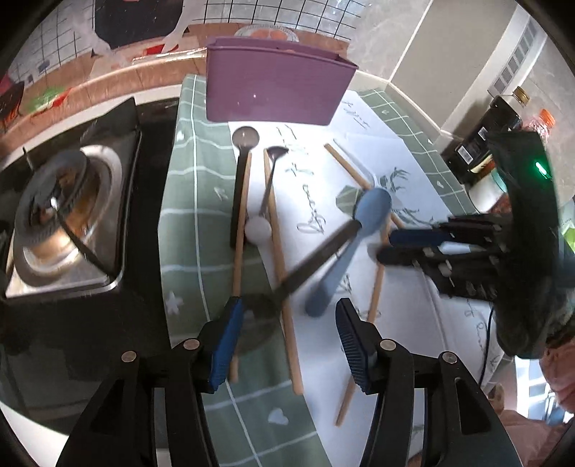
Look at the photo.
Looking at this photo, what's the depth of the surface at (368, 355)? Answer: 71 mm
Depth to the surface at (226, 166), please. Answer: 208 mm
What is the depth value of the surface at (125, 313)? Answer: 125 mm
